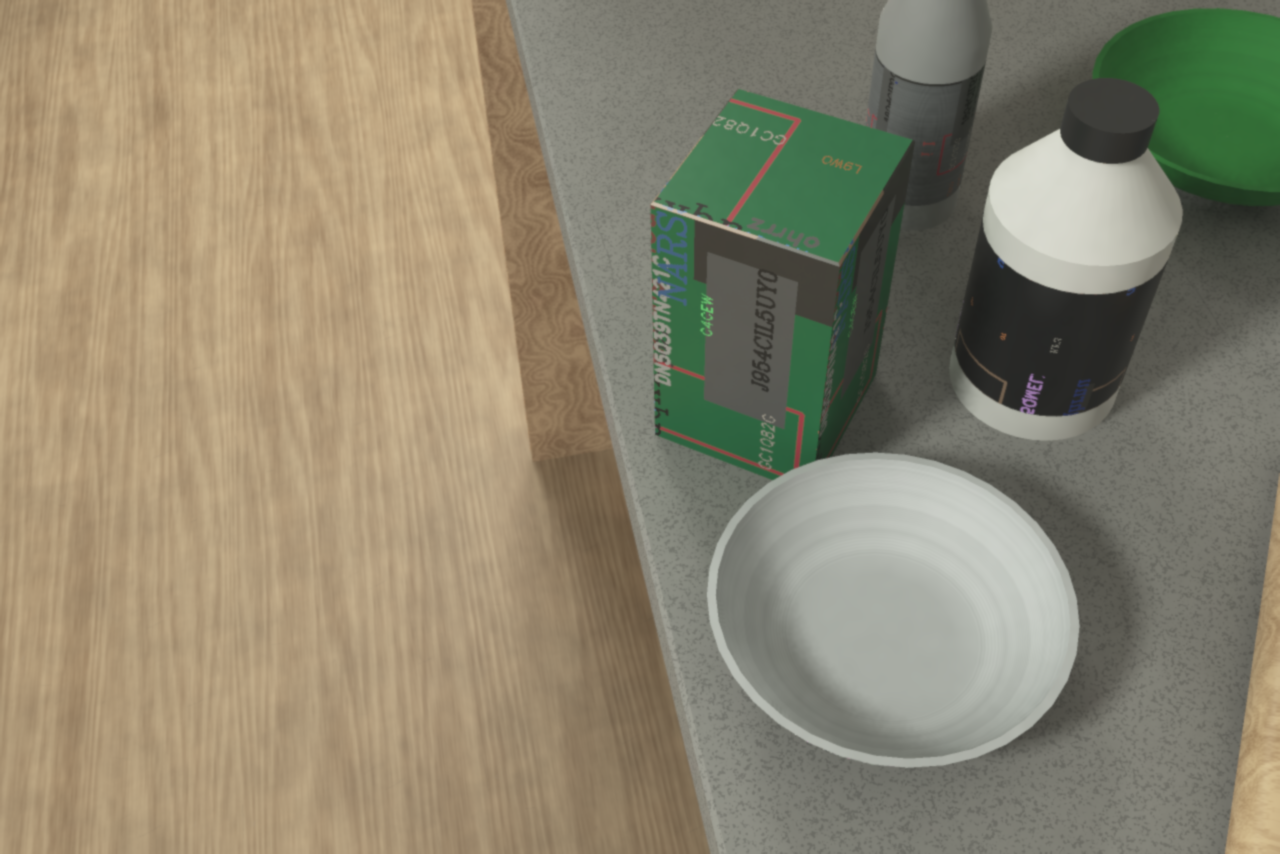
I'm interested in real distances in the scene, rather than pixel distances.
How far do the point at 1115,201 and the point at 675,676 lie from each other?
0.737ft

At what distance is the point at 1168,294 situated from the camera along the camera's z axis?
1.973ft

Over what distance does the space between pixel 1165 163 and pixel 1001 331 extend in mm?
150

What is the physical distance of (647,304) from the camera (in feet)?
1.982

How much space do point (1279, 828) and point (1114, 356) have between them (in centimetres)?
17.9

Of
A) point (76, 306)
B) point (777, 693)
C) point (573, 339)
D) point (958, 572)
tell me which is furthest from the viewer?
point (76, 306)

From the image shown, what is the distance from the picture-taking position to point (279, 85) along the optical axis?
6.181ft

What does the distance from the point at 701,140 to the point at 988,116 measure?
0.840 ft

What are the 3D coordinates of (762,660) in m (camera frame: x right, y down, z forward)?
(0.042, 0.081, 0.479)

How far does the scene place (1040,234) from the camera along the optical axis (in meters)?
0.481

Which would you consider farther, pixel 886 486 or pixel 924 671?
pixel 886 486

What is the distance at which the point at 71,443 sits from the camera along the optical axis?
1490mm

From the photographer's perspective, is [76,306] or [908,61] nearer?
[908,61]

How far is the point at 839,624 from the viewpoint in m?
0.495

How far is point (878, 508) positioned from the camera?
0.516 m

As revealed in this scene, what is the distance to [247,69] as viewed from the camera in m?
1.909

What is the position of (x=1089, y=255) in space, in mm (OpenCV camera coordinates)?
(155, -59, 477)
